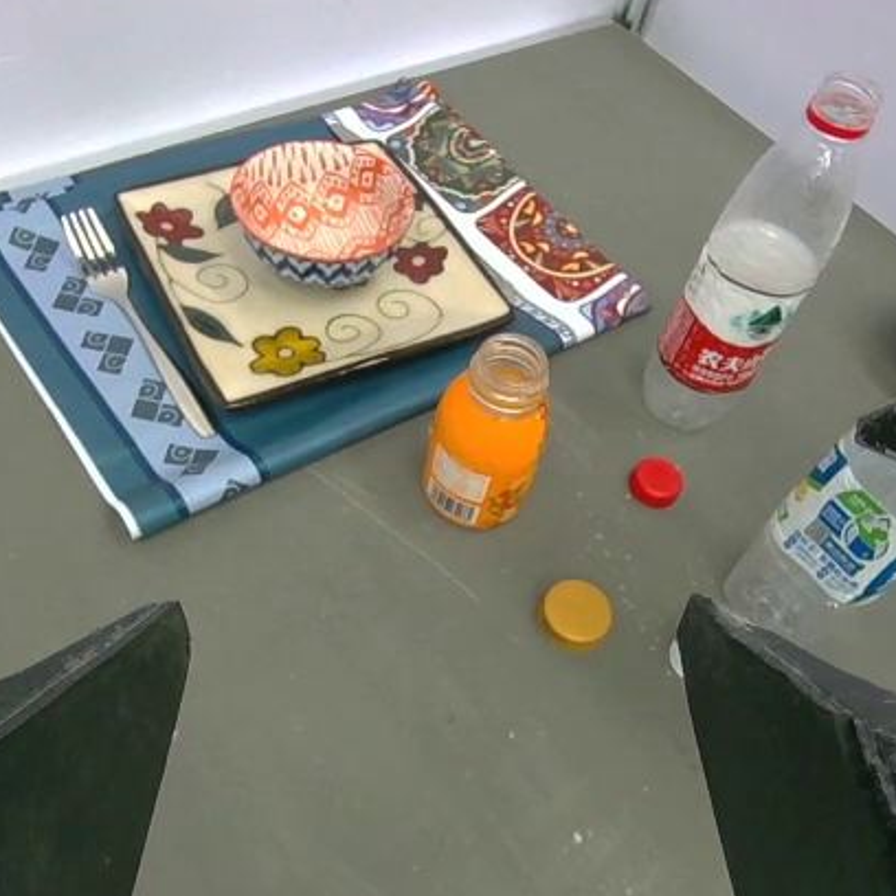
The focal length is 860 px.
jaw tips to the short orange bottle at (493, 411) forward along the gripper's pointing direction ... 23.6 cm
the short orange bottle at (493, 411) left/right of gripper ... Right
